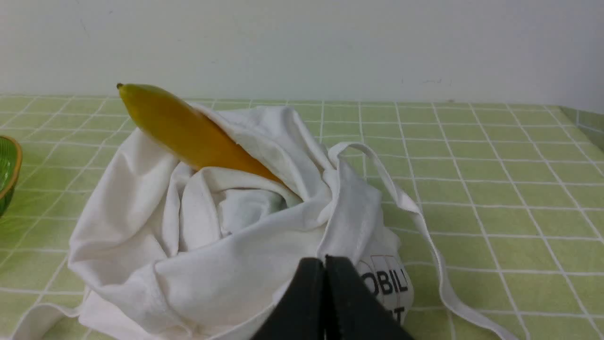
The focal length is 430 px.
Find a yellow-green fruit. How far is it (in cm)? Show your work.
Position in the image: (177, 125)
Opposite edges: (179, 158), (209, 119)
Apparent span = √((209 - 179)² + (158 - 119)²) = 49 px
Actual span ≈ 3.5 cm
Depth = focal length × actual span / apparent span = 430 × 3.5 / 49 = 30.7 cm
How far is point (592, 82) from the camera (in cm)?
53.3
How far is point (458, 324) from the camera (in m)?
0.107
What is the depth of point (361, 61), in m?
0.531
